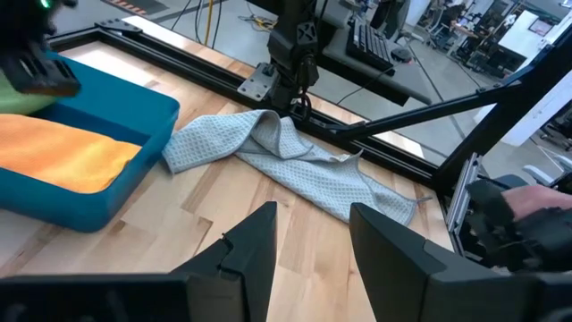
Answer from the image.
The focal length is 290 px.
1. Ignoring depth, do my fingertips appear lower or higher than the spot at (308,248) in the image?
higher
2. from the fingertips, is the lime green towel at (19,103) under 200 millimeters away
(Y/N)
N
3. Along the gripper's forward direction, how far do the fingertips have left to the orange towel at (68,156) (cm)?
about 18.0 centimeters
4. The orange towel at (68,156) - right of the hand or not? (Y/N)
N
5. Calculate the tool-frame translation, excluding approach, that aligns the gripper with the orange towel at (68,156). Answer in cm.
left by 23.6 centimeters and down by 3.8 centimeters
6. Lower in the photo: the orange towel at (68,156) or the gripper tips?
the gripper tips
